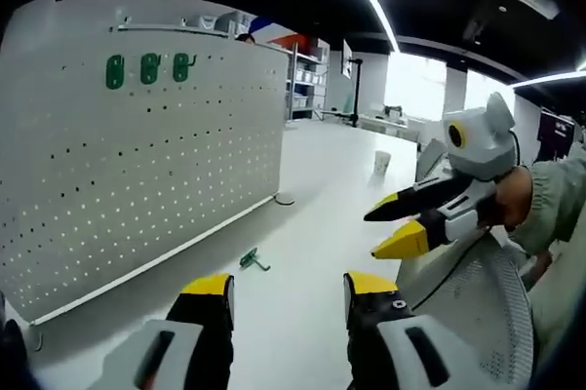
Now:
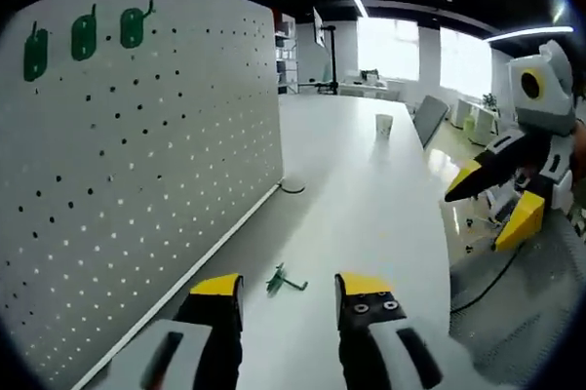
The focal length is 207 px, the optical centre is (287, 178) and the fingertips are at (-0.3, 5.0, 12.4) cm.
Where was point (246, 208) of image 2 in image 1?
[239, 209]
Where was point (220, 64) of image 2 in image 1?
[241, 101]
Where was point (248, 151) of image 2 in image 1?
[250, 165]
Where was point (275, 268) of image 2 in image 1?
[250, 250]
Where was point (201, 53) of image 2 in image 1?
[228, 91]
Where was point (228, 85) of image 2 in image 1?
[243, 115]
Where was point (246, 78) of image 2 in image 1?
[259, 112]
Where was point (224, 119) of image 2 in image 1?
[236, 138]
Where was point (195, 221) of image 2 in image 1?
[190, 211]
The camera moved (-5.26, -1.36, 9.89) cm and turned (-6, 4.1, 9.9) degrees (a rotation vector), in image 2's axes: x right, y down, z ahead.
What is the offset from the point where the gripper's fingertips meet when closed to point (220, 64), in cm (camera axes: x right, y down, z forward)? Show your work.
In image 1: (241, 101)
Lens distortion: too large to triangulate
Depth by eye ~ 23.1 cm
Right of the camera ~ -8.6 cm
Down from the camera ~ -14.9 cm
From the fingertips = (right, down, depth) - fingertips = (-8.6, -14.9, 23.1) - (-0.3, 5.0, 12.4) = (-8.3, -19.9, 10.7) cm
If I closed now, would that point be between the fingertips? no
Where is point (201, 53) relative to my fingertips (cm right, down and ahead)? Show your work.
In image 1: (228, 91)
Lens distortion: too large to triangulate
Depth by eye ~ 19.7 cm
Right of the camera ~ -10.2 cm
Down from the camera ~ -14.9 cm
From the fingertips = (right, down, depth) - fingertips = (-10.2, -14.9, 19.7) - (-0.3, 5.0, 12.4) = (-9.9, -19.9, 7.3) cm
If I closed now, would that point be between the fingertips? no
